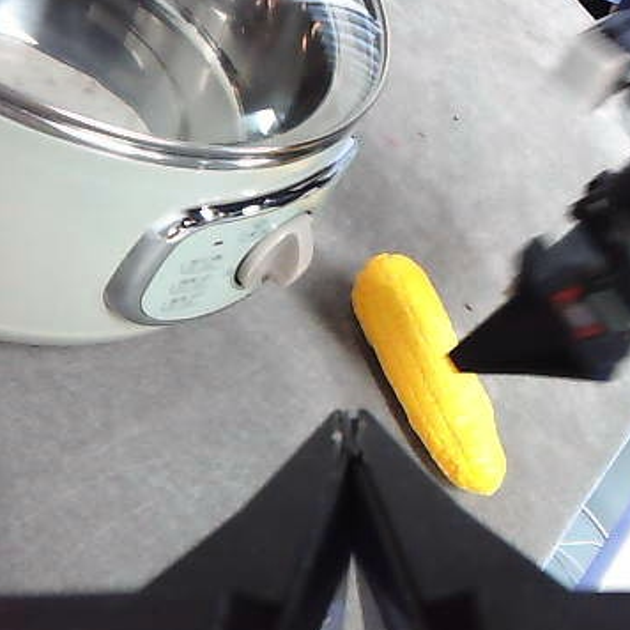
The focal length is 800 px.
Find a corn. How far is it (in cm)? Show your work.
Pixel: (397, 305)
Endpoints: (373, 257), (491, 493)
Size in the image = √((491 - 373)² + (493 - 257)²) = 264 px
Physical size ≈ 13.8 cm
Distance from the camera = focal length · physical size / size in the image = 800 · 13.8 / 264 = 41.8 cm
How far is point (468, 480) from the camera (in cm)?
41.0
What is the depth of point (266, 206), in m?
0.29
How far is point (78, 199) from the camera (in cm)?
24.8
